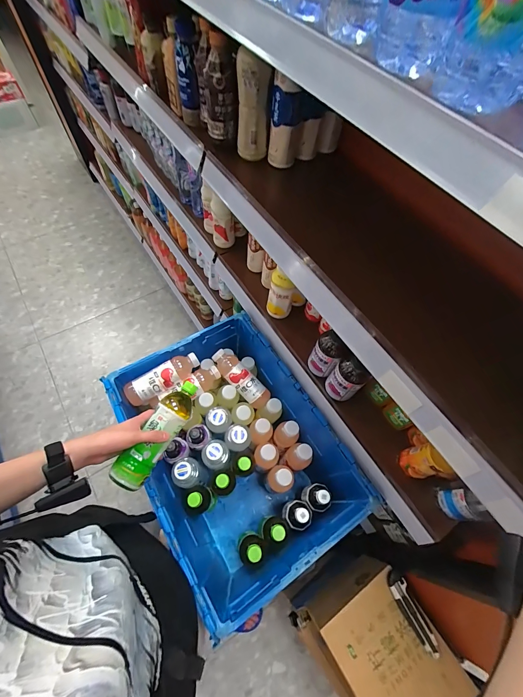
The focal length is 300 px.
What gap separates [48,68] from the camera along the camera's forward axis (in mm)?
1715

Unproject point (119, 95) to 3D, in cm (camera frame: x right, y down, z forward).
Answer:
(-57.8, -103.0, 120.8)

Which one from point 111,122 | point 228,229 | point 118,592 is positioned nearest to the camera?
point 118,592

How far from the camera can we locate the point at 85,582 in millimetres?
309

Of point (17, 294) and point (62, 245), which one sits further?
point (62, 245)

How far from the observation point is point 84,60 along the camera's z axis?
1.221 metres

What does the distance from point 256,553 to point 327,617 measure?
219 millimetres

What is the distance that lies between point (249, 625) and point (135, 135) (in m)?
2.037

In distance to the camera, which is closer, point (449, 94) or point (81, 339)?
point (449, 94)

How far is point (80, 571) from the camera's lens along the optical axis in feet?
1.056

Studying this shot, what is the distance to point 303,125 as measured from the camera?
2.011 ft

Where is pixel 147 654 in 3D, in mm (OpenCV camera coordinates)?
(-115, 308, 299)

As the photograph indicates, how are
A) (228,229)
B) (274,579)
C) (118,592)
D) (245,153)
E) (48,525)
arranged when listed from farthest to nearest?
(228,229) > (245,153) > (274,579) > (48,525) > (118,592)

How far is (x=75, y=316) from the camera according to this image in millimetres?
1731

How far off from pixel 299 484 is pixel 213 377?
42.4 cm

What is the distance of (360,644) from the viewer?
623 millimetres

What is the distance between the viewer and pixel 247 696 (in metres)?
1.001

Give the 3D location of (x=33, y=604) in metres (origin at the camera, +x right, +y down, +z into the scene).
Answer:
(-0.203, 0.228, 0.265)

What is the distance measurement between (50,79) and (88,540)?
2569mm

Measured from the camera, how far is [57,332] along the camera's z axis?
1.654m

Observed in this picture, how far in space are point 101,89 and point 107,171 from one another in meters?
0.713

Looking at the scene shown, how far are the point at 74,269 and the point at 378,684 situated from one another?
227.8 cm

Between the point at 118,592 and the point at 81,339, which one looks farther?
the point at 81,339
